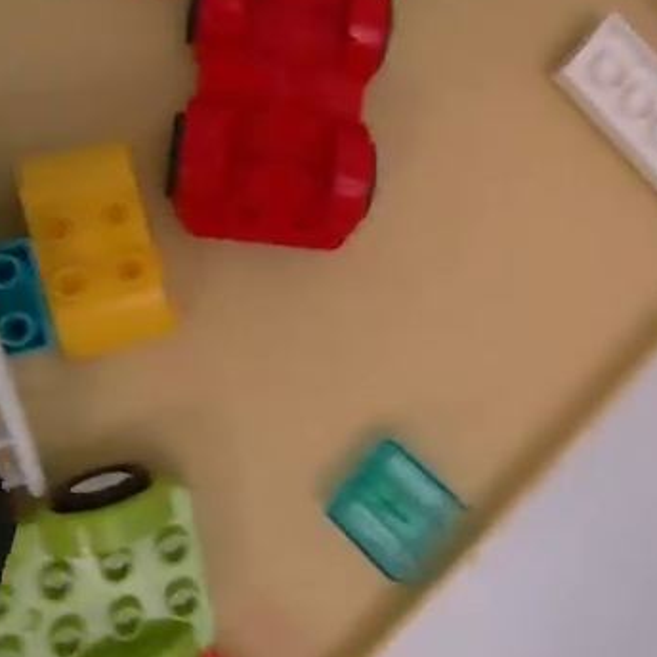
hand lateral shift for the wheel @ 105,486	Left by 7.7 centimetres.
jaw tip to the yellow curved block @ 98,260 distance	14.3 centimetres.
end effector to the wheel @ 105,486 axial	9.4 centimetres.
